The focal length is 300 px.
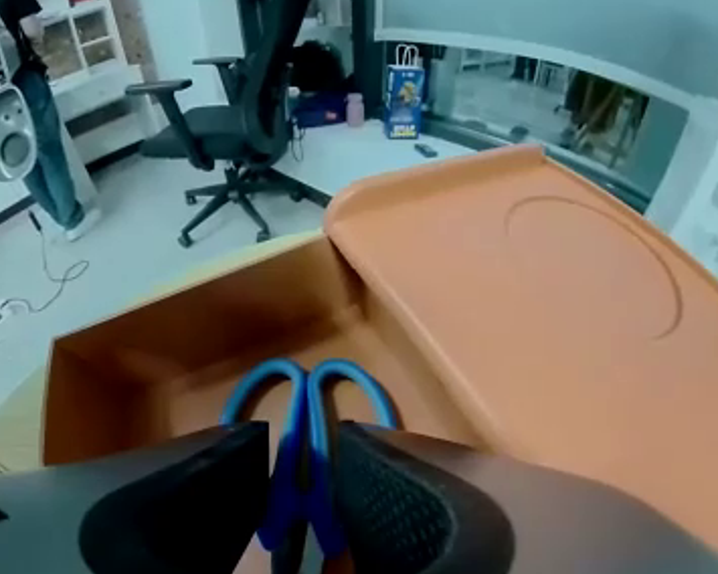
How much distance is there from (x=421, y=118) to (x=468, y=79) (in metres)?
0.27

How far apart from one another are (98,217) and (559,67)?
7.945ft

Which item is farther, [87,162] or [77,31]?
[87,162]

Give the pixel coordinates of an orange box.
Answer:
[154, 356]

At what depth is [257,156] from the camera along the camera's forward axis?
1.08 m

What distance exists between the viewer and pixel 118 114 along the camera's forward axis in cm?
183.6

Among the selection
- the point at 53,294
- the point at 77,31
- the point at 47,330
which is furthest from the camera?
the point at 77,31

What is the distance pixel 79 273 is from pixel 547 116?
87.94 inches

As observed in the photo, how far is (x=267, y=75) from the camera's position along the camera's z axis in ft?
2.86

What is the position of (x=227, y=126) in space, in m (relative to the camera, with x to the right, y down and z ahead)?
(-0.498, -0.632, 1.032)

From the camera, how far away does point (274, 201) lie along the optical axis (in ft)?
5.05

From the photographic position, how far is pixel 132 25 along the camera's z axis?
60.20 inches

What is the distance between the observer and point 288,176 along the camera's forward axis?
154.3 centimetres

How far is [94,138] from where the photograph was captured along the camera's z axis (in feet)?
5.81

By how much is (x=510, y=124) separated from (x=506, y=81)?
18.2 cm

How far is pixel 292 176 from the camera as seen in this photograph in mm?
1517

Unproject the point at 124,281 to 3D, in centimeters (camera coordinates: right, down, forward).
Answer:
(-105.1, -1.5, 113.9)

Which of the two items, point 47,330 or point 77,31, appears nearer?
point 47,330
